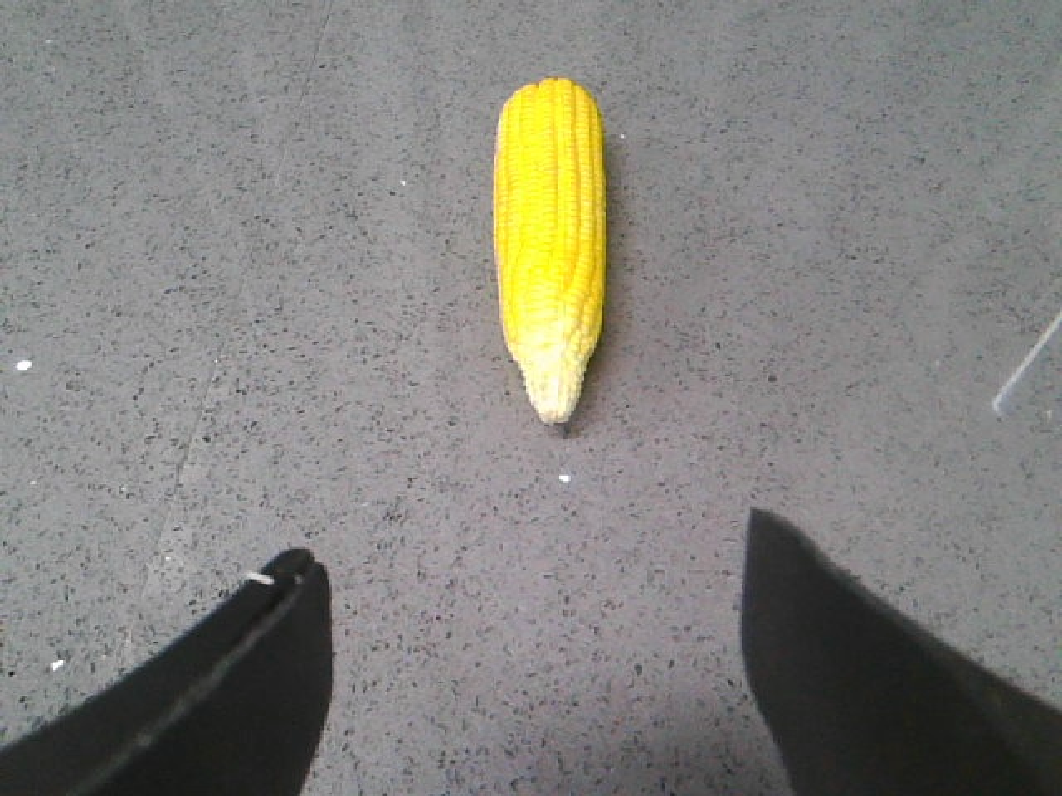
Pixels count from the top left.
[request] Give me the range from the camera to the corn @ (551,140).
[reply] 14.4 inches.
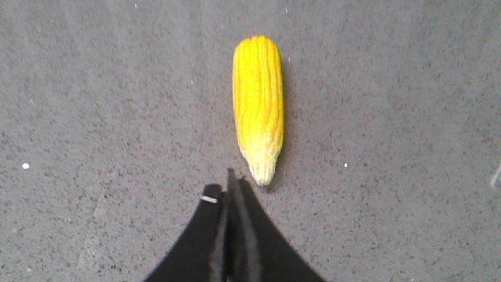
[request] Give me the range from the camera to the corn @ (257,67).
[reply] 16.8 inches.
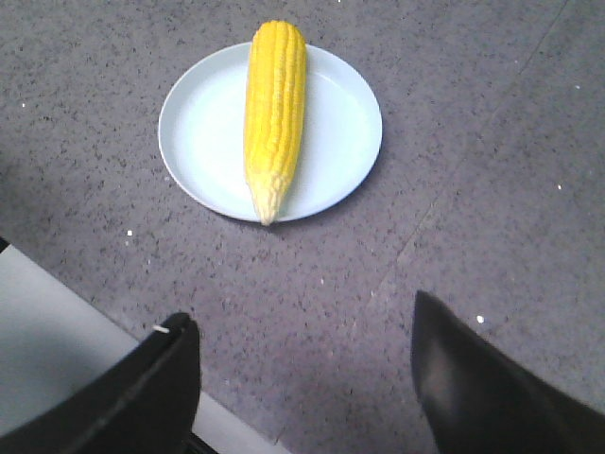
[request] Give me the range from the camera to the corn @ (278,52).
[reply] 14.8 inches.
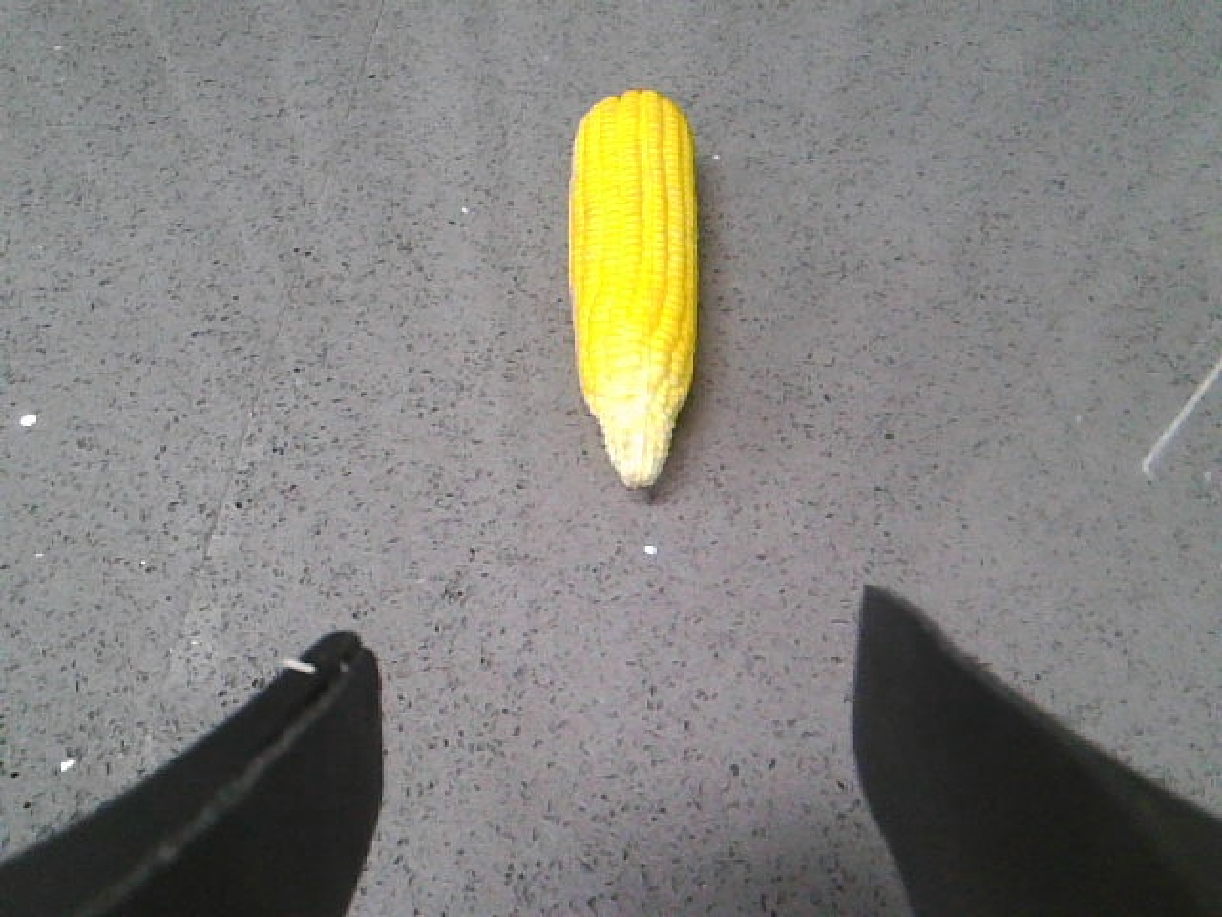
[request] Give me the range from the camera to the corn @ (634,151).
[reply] 14.6 inches.
